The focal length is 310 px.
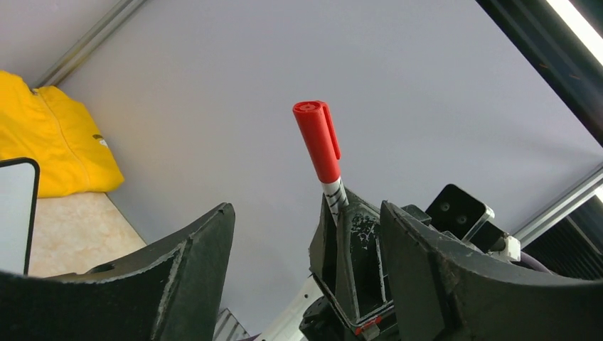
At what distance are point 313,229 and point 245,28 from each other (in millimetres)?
510

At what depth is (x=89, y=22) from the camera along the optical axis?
0.73 m

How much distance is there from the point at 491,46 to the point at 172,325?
0.83 m

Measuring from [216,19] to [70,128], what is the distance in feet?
1.37

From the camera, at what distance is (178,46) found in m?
0.75

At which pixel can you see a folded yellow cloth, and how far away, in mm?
(50, 142), 608 mm

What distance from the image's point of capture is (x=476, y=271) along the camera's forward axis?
0.07 meters

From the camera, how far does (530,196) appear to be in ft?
2.31

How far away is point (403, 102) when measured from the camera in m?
0.71

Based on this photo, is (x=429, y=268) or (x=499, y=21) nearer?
(x=429, y=268)

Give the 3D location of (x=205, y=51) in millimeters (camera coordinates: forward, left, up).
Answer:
(746, 246, 291)

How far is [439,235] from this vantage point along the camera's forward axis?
0.355 ft

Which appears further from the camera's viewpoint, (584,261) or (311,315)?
(584,261)

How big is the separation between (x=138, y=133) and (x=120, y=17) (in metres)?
0.28

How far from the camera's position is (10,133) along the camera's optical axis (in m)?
0.54

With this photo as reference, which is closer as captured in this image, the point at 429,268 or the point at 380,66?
the point at 429,268

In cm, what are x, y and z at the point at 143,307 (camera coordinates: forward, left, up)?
(6.8, 3.6, -3.1)

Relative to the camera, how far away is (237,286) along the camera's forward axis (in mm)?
768
